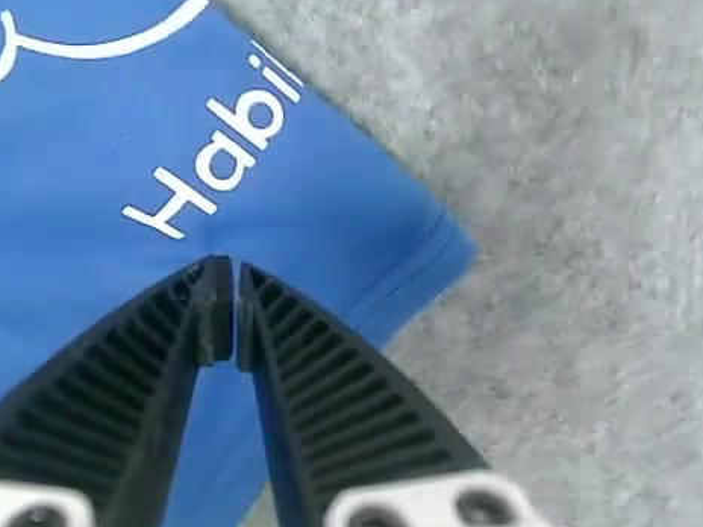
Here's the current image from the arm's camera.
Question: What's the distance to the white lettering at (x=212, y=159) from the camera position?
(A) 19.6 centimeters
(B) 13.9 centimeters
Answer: A

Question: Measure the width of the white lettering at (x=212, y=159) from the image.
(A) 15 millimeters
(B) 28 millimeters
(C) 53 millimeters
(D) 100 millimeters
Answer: A

